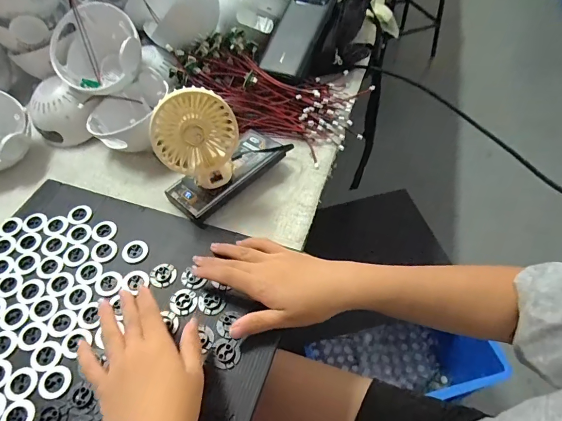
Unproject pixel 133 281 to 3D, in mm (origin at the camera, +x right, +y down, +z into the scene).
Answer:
(-155, 75, 382)

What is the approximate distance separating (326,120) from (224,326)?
0.33m

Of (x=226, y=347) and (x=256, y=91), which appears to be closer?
(x=226, y=347)

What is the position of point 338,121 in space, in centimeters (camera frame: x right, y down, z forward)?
(8.0, -12.5, 54.3)

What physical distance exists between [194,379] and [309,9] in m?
0.55

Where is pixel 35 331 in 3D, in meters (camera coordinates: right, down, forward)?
(-0.240, 0.119, 0.349)

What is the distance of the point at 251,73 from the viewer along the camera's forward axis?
538 millimetres

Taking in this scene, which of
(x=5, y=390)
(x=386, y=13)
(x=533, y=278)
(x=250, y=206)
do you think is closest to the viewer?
(x=5, y=390)

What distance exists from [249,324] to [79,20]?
461 mm

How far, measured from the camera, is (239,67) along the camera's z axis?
0.55 m

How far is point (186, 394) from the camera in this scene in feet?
0.87

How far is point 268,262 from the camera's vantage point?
364 millimetres

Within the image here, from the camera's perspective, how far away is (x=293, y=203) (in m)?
0.46

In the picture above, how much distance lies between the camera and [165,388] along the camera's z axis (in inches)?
10.35

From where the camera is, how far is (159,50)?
1.790ft

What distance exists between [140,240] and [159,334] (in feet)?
0.51

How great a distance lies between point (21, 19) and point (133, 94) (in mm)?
154

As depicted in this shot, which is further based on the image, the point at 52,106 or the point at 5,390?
the point at 52,106

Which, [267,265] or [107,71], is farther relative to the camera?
[107,71]

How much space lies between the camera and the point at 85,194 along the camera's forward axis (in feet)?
1.52

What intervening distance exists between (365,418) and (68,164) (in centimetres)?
53.2

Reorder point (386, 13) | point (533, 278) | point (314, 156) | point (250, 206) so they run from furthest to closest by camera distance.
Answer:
1. point (386, 13)
2. point (314, 156)
3. point (250, 206)
4. point (533, 278)

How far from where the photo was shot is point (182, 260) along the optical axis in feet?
1.31
